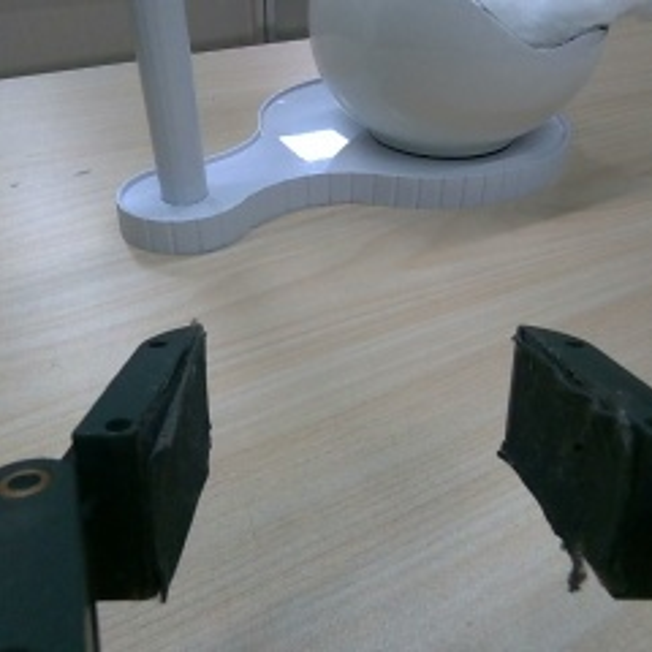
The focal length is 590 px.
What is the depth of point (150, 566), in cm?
7.1
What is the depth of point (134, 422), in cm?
6.9
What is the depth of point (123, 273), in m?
0.224
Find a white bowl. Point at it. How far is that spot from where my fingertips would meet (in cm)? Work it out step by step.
Where the fingertips would meet: at (362, 365), depth ≈ 11.4 cm
White bowl: at (438, 80), depth ≈ 23.2 cm
Ahead = object depth − fingertip depth = 23.2 − 11.4 = 11.8 cm
Right of the fingertips ≈ 4.0 cm
Down from the fingertips ≈ -10.4 cm
Total distance = √(ahead² + right² + down²) = √(11.8² + 4.0² + (-10.4)²) = 16.2 cm
